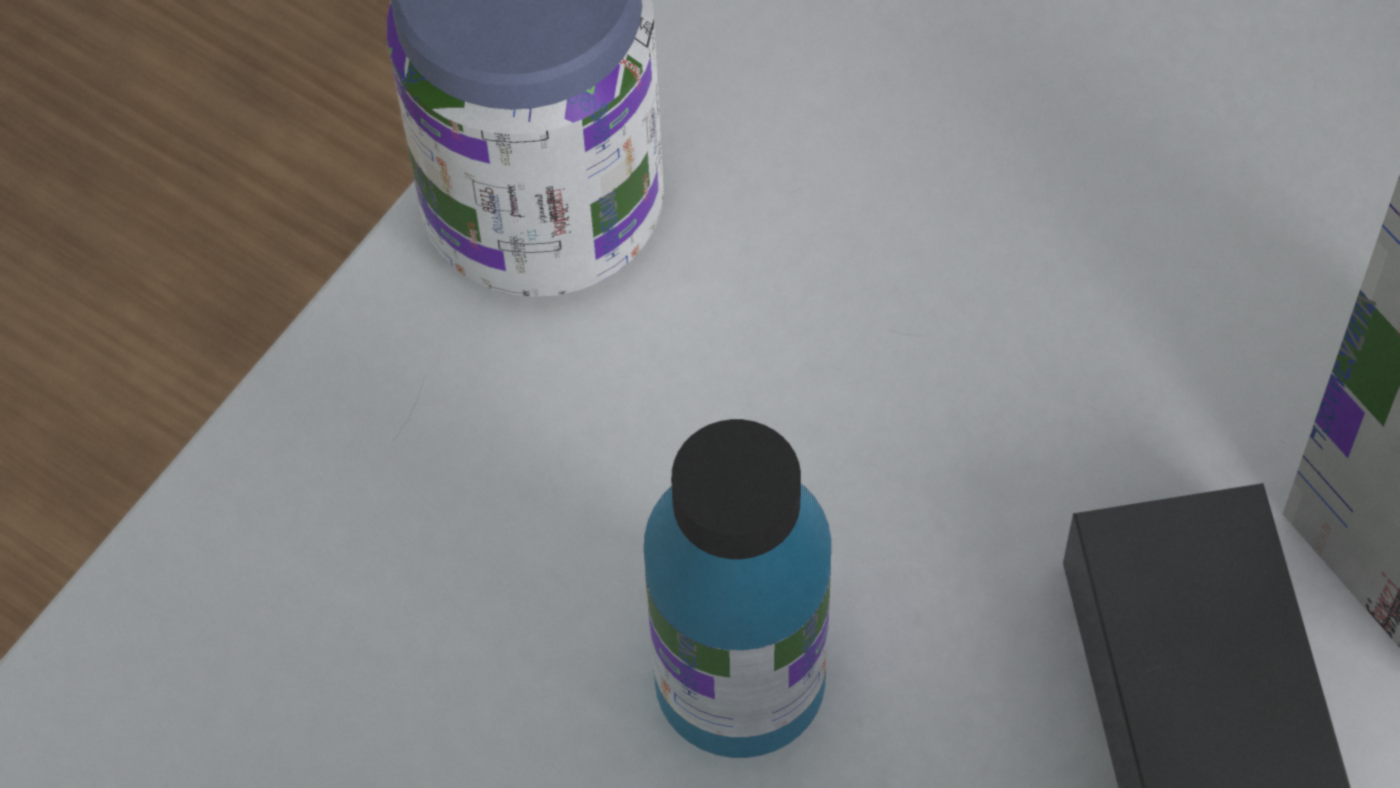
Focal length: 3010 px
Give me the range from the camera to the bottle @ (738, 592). Approximately 2.3 feet.
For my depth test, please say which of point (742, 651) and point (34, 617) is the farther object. Point (34, 617), by depth.
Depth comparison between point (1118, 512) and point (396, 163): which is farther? Point (396, 163), by depth.
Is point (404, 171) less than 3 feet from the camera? Nope.
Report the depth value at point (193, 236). About 5.5 feet from the camera.
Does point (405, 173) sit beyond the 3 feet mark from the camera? Yep.
